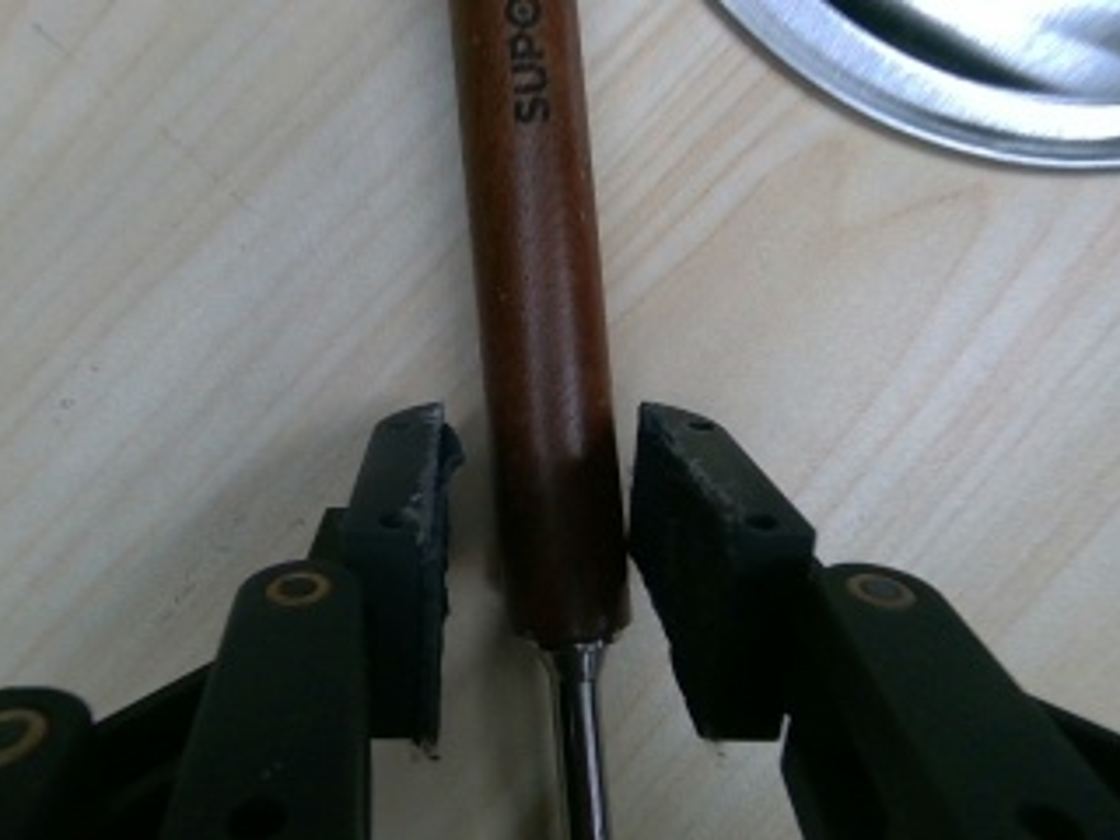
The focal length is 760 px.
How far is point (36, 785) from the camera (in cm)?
5.2
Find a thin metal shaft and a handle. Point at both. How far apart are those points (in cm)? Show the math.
Thin metal shaft: at (582, 736), depth ≈ 9.0 cm
Handle: at (547, 316), depth ≈ 9.0 cm
Gap across the image ≈ 5.0 cm
Depth gap = 9.0 - 9.0 = 0.0 cm
Distance = √(gap across the image² + depth gap²) = √(5.0² + 0.0²) = 5.0 cm
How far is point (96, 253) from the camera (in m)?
0.118
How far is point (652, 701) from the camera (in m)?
0.116
